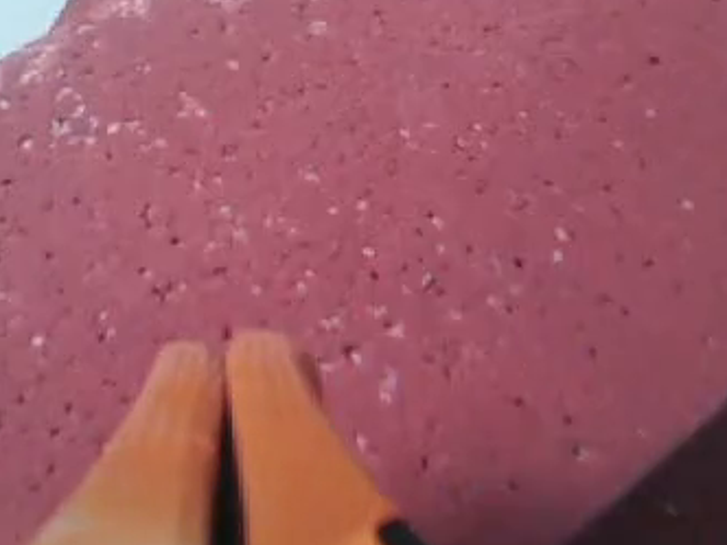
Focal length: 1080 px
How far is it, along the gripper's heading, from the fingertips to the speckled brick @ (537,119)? 6.7 cm
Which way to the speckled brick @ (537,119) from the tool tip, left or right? Right
